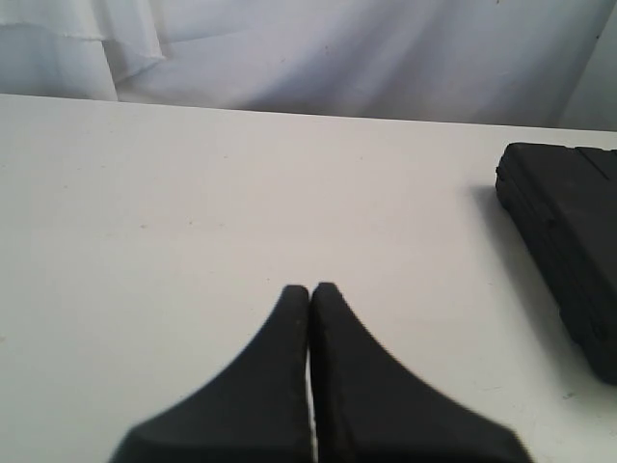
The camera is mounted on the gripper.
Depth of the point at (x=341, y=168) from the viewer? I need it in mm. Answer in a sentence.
It's about 558 mm away.

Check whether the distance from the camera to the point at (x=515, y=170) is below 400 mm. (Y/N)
N.

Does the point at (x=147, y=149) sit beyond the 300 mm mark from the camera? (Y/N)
Y.

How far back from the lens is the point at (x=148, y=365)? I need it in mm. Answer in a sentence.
The point at (x=148, y=365) sits about 318 mm away.

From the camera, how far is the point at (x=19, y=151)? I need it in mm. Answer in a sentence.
It's roughly 555 mm from the lens.

